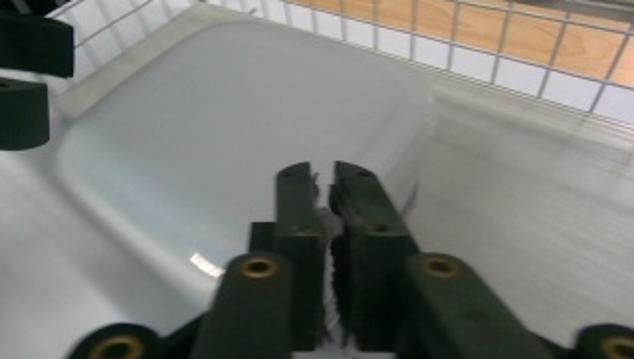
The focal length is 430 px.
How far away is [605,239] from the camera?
183mm

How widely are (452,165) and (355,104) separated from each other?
0.067 meters

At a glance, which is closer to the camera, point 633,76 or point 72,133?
point 72,133

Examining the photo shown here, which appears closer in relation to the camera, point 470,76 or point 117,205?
point 117,205

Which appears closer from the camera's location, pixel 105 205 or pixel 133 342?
pixel 133 342

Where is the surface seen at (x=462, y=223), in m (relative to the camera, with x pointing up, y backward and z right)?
(-0.019, -0.194, 0.064)

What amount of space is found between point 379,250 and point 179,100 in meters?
0.142

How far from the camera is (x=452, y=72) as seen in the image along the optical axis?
0.264 meters

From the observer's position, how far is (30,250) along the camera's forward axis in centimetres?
23.2

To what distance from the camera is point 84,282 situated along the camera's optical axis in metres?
0.216

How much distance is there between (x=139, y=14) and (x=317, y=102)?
26.0 centimetres

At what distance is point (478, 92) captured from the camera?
0.813 ft

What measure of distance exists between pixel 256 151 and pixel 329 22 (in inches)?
7.97

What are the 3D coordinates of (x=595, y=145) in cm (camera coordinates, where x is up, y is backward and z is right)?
(1.6, -21.3, 13.2)

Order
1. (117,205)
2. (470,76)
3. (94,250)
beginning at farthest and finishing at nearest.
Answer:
(470,76) > (94,250) > (117,205)

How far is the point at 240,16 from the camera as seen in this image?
347 mm

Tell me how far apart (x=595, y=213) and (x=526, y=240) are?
3.3 cm

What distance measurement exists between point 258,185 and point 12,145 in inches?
3.34

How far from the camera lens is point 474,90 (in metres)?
0.249

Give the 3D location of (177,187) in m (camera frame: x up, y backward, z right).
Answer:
(-0.003, -0.167, -0.055)

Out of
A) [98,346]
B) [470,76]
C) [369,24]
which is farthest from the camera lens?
[369,24]

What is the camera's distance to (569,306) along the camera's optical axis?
167 millimetres

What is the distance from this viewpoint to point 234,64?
197mm
